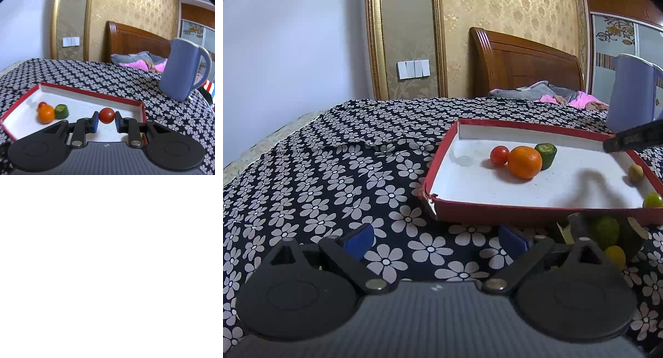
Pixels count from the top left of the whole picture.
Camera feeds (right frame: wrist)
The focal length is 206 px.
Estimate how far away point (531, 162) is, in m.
0.22
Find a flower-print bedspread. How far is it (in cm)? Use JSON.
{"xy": [347, 171], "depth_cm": 28.2}
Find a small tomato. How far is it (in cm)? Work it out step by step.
Pixel: (499, 155)
Edges: (496, 167), (502, 145)
Size in pixels = √((502 - 496)² + (167 - 145)²) = 23 px
True size ≈ 3.0 cm
Distance = focal length · true size / size in pixels = 206 · 3.0 / 23 = 26.9 cm
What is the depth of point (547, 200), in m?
0.20
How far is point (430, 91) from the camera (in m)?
1.03
